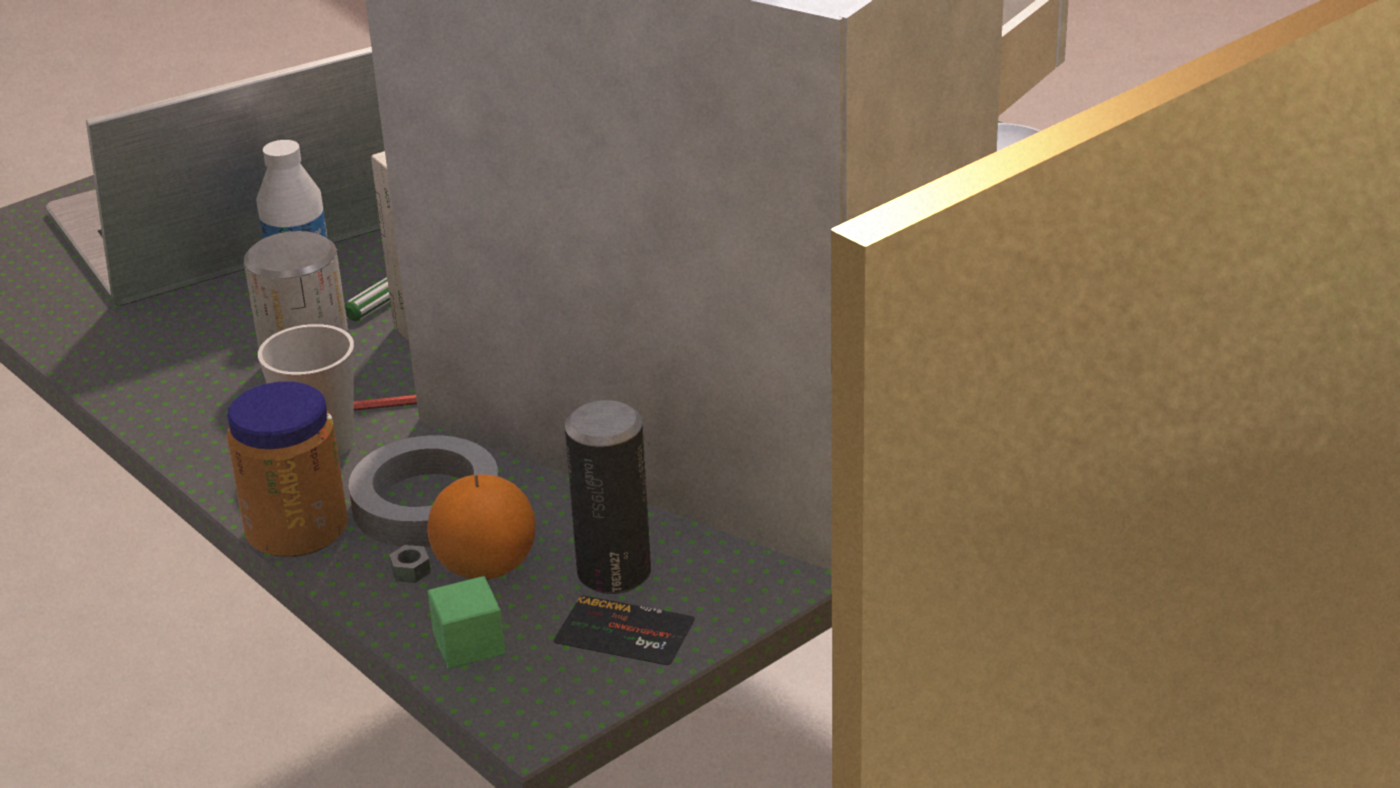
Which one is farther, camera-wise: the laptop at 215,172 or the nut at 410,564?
the laptop
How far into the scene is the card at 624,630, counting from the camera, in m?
~1.5 m
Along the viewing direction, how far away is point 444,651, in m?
~1.4 m
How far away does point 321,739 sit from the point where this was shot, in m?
~2.5 m
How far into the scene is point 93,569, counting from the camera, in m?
~2.8 m
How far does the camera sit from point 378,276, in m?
~1.9 m
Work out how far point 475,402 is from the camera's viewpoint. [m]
~1.6 m
